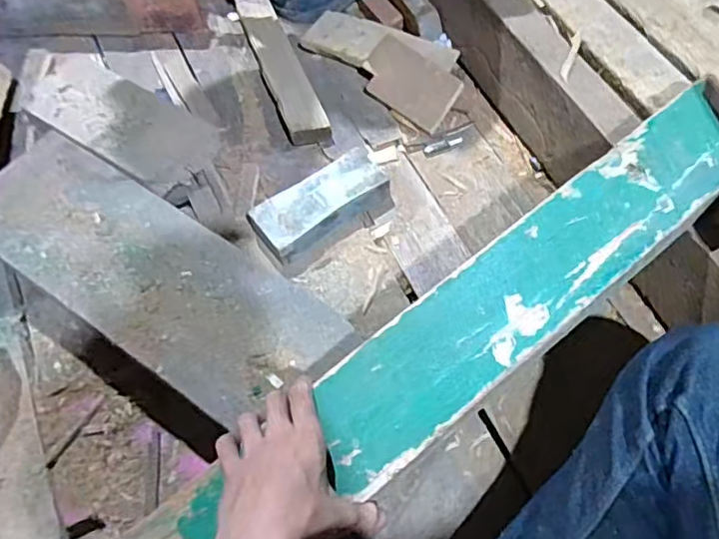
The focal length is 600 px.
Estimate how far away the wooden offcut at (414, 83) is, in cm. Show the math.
Edges: (374, 48), (456, 101)
Actual size ~ 13.6 cm
Size in pixels = sqrt((456 - 374)**2 + (101 - 48)**2) = 98 px
Depth = focal length * actual size / size in pixels = 600 * 13.6 / 98 = 83.3 cm
